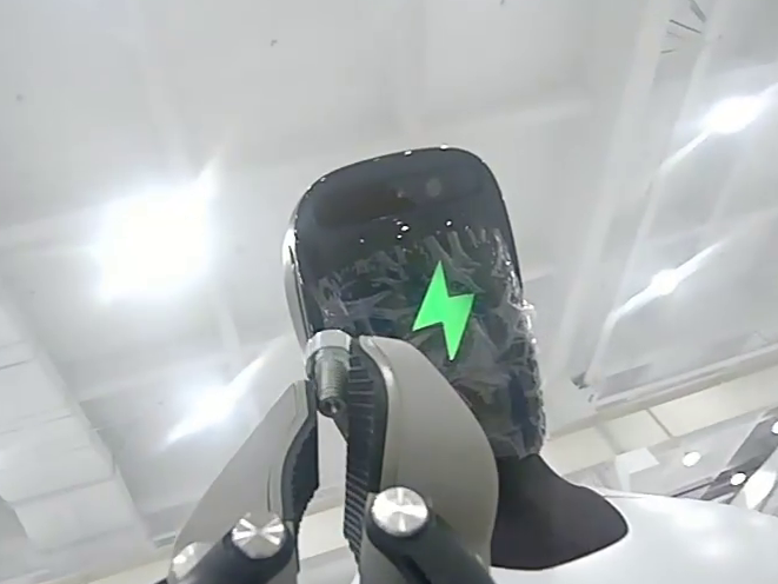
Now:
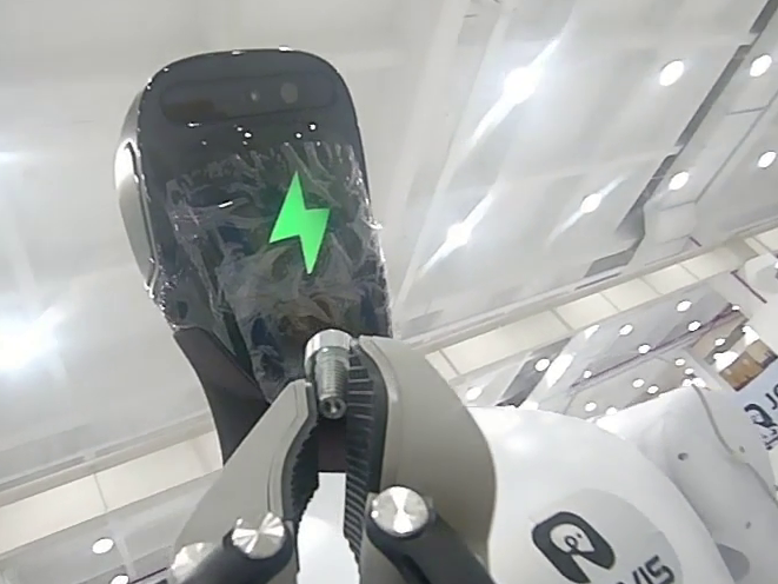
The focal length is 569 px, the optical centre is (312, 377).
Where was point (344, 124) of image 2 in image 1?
[489, 210]
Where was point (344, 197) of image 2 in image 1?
[488, 282]
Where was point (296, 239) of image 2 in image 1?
[438, 326]
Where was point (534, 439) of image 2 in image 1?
[709, 544]
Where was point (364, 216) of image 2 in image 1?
[511, 299]
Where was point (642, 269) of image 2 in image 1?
out of view
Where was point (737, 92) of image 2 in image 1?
out of view
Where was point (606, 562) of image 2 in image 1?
out of view
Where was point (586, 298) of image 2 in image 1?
out of view
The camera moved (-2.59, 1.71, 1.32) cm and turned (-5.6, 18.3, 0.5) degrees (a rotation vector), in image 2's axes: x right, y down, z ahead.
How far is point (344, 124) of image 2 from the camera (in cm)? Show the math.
Match in image 1: (489, 210)
Lens distortion: small
Without the rotation = (489, 210) rotated by (5.6, -18.3, -0.5) degrees = (303, 156)
Shift in x = 303 - 344 = -41 px
Pixels from centre = 303 - 312 = -9 px
Depth = (focal length · move right - pixels from centre · move ahead) / shift = (569 · (-2.59) - (-9) · 1.32) / (-41) = (-1473.71 - (-11.88)) / (-41) = -1461.83 / (-41) = 35.7 cm
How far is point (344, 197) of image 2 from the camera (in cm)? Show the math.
Match in image 1: (488, 282)
Lens distortion: small
Without the rotation = (488, 282) rotated by (5.6, -18.3, -0.5) degrees = (301, 228)
Shift in x = 301 - 344 = -43 px
Pixels from centre = 301 - 312 = -11 px
Depth = (focal length · move right - pixels from centre · move ahead) / shift = (569 · (-2.59) - (-11) · 1.32) / (-43) = (-1473.71 - (-14.52)) / (-43) = -1459.19 / (-43) = 33.9 cm
